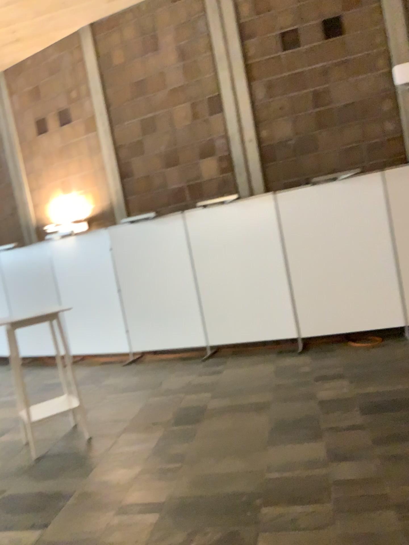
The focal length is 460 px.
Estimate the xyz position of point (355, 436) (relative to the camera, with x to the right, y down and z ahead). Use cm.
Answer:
(106, 118, 318)

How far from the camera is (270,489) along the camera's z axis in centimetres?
275

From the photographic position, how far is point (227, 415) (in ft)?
13.0

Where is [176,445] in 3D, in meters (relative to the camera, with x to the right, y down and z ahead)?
(-0.21, 1.39, 3.57)

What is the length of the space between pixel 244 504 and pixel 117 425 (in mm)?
1801

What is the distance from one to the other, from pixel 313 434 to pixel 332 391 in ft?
2.70

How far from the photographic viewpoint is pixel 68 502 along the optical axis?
9.90 ft

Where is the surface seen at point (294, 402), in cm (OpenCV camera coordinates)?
(79, 118, 398)

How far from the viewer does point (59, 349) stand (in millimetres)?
4012

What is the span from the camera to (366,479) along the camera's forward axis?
8.79ft

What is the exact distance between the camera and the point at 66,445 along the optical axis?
3.97 m

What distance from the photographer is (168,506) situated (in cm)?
278

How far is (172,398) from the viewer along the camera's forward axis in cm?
464

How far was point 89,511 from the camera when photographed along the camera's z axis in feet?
9.43
